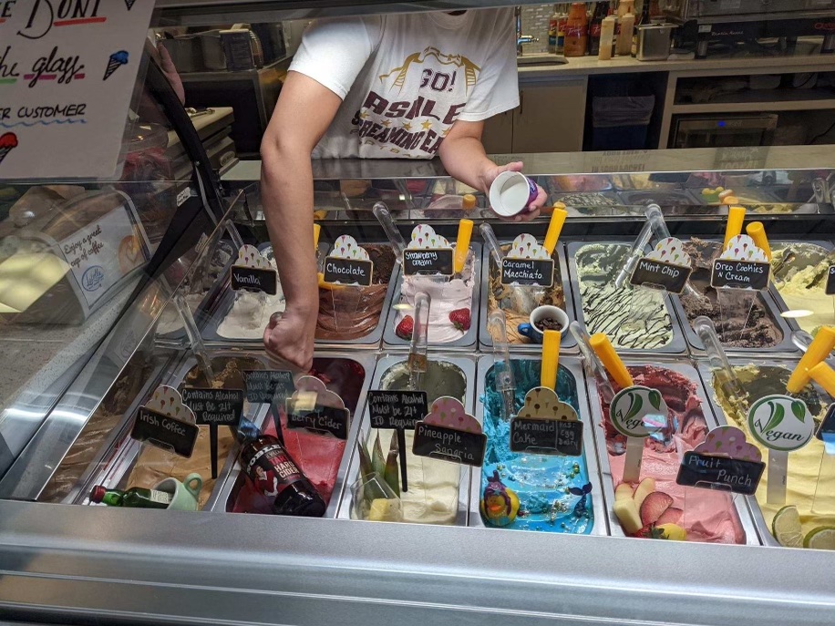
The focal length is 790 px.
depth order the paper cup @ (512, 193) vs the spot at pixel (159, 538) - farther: the paper cup @ (512, 193)
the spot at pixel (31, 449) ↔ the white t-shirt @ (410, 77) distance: 90 cm
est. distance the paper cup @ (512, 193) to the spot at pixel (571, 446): 58 cm
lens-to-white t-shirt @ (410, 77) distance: 148 cm
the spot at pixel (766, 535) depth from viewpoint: 106 cm
